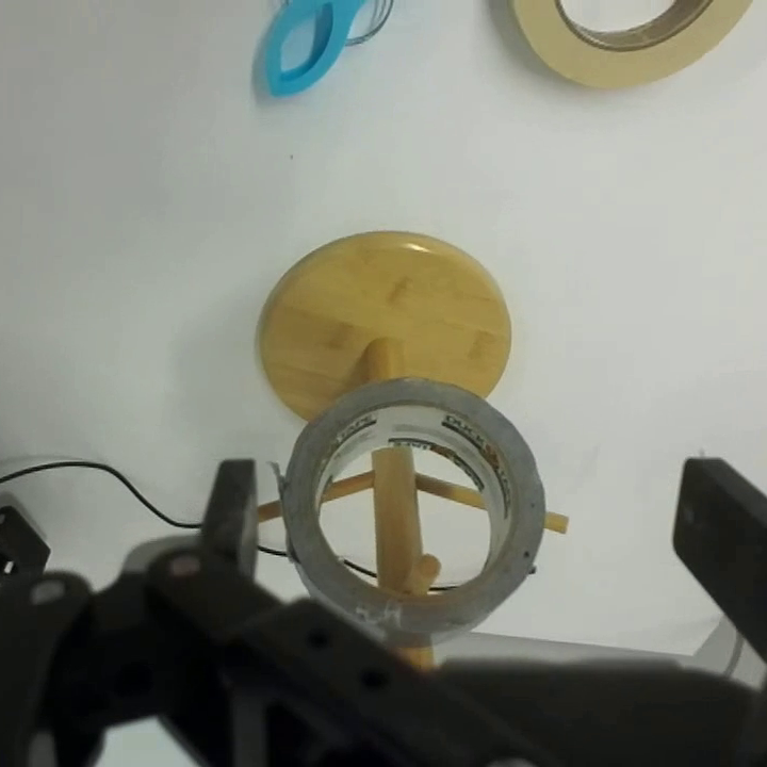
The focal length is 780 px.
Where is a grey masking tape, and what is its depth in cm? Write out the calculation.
Position in the image: (421, 413)
Opposite edges: (319, 417), (502, 600)
Size in pixels = √((502 - 319)² + (600 - 417)²) = 259 px
Real size ≈ 10.2 cm
Distance = focal length × real size / size in pixels = 780 × 10.2 / 259 = 30.7 cm
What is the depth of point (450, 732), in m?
0.07
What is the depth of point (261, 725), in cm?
9.8
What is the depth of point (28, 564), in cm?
60.6
